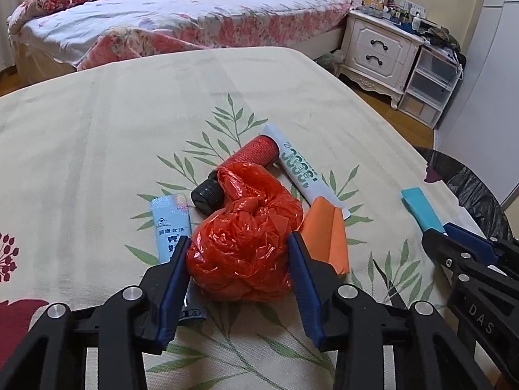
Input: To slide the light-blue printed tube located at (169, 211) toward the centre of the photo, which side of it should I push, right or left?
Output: left
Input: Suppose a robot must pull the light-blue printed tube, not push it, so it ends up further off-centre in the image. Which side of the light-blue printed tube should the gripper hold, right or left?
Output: left
